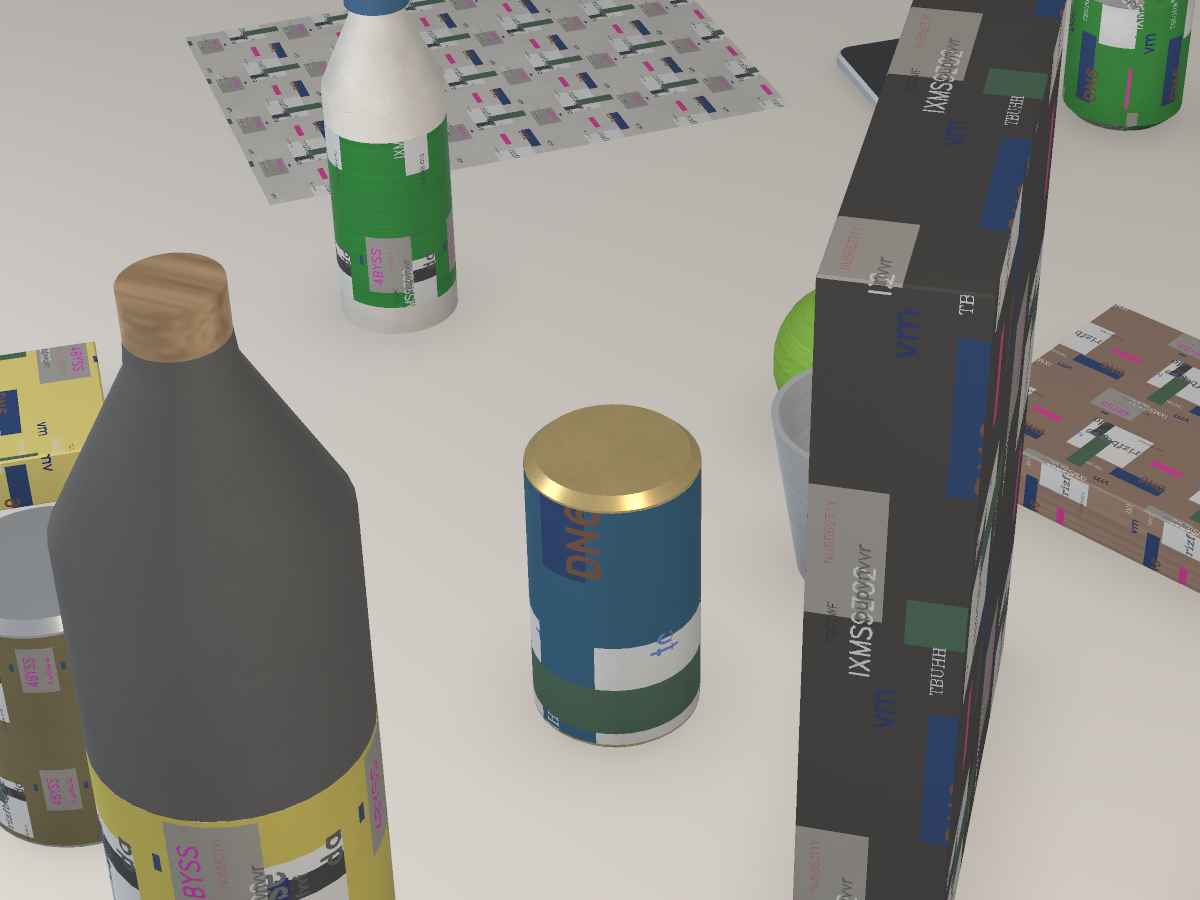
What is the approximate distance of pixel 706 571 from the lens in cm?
106.1

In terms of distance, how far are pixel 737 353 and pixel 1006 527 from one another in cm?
30.1

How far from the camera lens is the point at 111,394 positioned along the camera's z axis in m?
0.684

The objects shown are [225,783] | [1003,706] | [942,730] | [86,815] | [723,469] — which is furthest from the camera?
[723,469]

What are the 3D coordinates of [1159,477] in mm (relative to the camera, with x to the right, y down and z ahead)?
(237, 12, 1061)

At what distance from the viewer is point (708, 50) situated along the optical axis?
145.2 centimetres

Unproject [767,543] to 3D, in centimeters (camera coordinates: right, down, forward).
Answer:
(7.2, 4.0, 107.6)

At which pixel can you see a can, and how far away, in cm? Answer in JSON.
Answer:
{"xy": [614, 573], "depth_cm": 91.8}

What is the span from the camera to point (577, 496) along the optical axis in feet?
2.966

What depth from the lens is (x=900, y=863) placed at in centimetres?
82.7

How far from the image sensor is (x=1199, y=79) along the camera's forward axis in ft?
4.634

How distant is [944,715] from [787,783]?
0.179 m

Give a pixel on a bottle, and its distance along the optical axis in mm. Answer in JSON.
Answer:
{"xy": [217, 620], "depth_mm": 681}

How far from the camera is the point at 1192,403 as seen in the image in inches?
43.51

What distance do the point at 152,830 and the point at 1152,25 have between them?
800 mm

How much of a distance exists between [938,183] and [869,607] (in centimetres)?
13.1

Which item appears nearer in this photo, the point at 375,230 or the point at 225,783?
the point at 225,783

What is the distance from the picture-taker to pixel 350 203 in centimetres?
117.9

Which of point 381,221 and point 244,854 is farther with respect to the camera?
point 381,221
